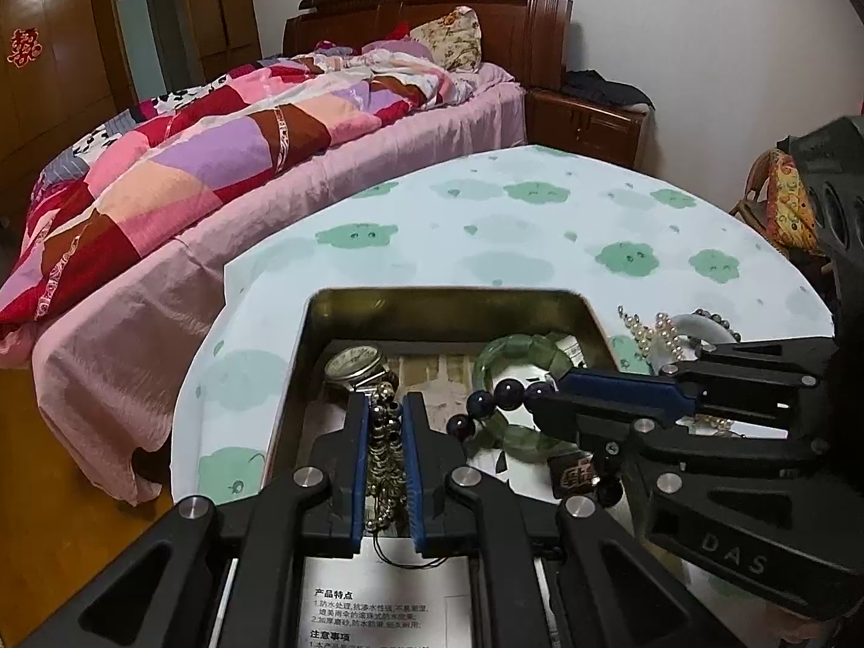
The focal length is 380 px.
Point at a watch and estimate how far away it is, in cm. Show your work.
Pixel: (355, 369)
Endpoints: (324, 376), (387, 364)
Size in pixels = √((387 − 324)² + (376 − 364)²) = 64 px
True size ≈ 3.3 cm
Distance = focal length × true size ÷ size in pixels = 380 × 3.3 ÷ 64 = 19.6 cm
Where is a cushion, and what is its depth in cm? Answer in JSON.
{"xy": [453, 37], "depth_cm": 140.0}
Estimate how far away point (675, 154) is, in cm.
130.9
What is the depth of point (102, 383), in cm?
56.5
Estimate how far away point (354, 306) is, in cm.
20.4
